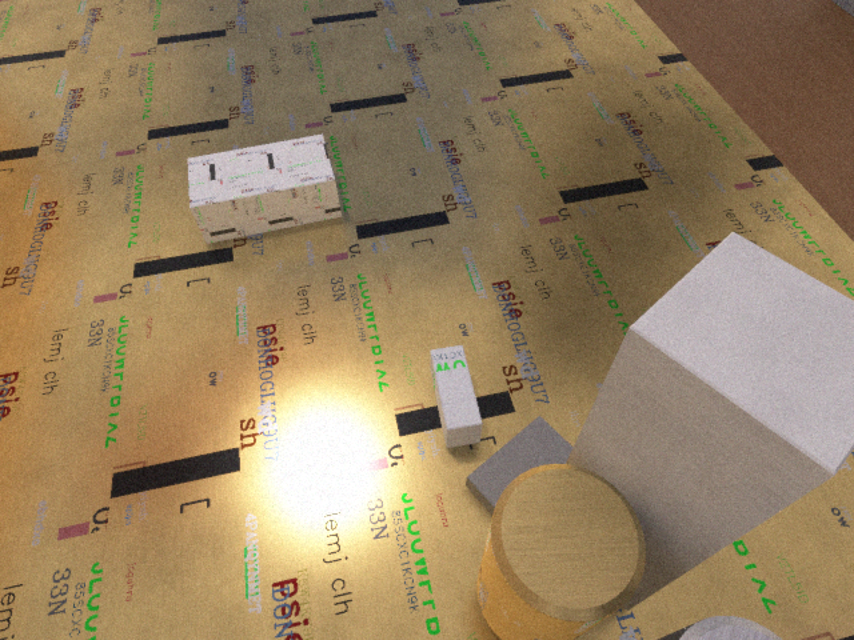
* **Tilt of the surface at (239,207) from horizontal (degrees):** 90°
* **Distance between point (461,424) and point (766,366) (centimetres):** 21.9 cm
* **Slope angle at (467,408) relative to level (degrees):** 0°
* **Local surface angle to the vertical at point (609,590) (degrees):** 90°
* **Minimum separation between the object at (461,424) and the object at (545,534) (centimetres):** 6.6 cm
